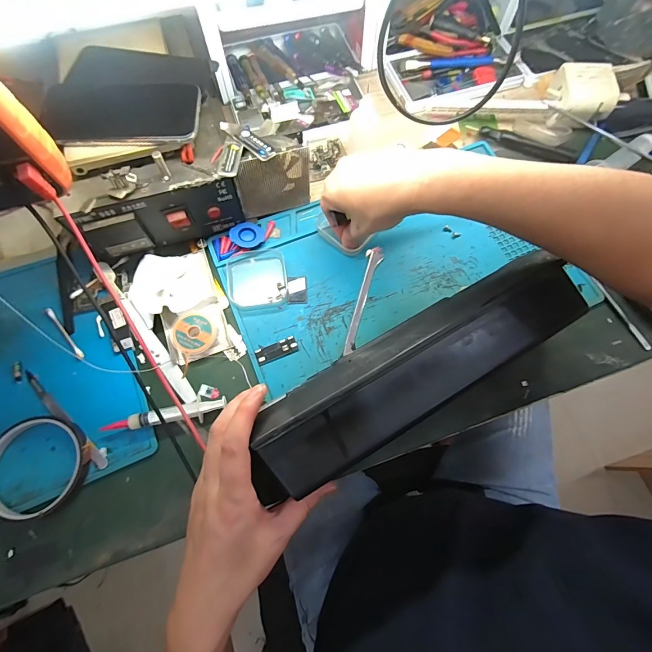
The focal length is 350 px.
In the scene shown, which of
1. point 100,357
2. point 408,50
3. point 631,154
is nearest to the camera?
point 100,357

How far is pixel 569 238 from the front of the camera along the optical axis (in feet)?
0.813

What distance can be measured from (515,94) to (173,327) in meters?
0.565

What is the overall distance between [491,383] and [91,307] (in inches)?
16.72

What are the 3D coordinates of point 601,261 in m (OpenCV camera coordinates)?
(0.197, -0.046, 0.251)

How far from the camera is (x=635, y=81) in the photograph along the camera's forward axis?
1.622 ft

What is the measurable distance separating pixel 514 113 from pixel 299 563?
706 mm

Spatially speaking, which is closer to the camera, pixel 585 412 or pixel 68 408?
pixel 68 408

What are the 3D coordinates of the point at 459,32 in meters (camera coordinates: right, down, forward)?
(0.191, -0.420, 0.499)

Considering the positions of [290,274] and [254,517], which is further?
[290,274]

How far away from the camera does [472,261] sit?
40.2 cm

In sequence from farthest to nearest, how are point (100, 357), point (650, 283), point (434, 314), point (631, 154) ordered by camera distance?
point (631, 154), point (100, 357), point (434, 314), point (650, 283)

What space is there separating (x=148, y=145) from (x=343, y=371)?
0.903ft

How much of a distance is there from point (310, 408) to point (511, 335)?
0.189m

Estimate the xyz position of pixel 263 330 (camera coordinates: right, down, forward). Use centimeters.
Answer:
(-6.6, 0.5, 36.9)

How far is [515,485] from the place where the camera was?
0.544 metres

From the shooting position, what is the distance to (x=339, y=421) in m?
0.274

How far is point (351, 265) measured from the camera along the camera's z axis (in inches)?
15.60

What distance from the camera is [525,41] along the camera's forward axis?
1.753 feet

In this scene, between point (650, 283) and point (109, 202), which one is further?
point (109, 202)

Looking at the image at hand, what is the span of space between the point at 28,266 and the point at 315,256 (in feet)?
1.042

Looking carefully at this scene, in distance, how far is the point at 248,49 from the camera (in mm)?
512

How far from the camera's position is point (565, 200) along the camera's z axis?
0.775ft
